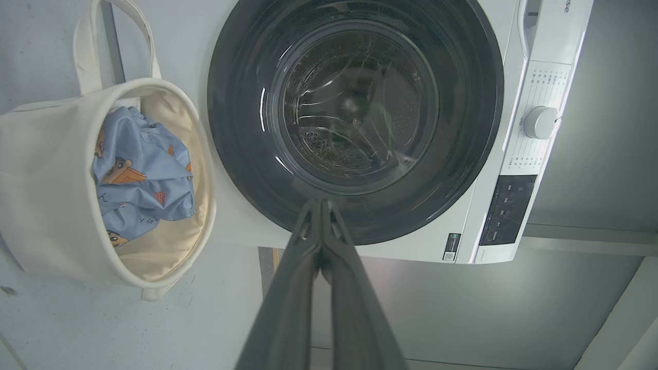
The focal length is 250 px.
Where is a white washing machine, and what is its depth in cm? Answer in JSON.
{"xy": [380, 104], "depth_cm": 46.3}
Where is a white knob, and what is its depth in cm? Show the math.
Location: (540, 124)
Opposite edges: (524, 120), (557, 124)
Size in pixels = √((557 - 524)² + (124 - 120)²) = 33 px
True size ≈ 5.6 cm
Depth = focal length × true size / size in pixels = 250 × 5.6 / 33 = 42.4 cm
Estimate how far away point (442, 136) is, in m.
0.429
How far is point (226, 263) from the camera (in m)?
1.049
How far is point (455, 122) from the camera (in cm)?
41.5
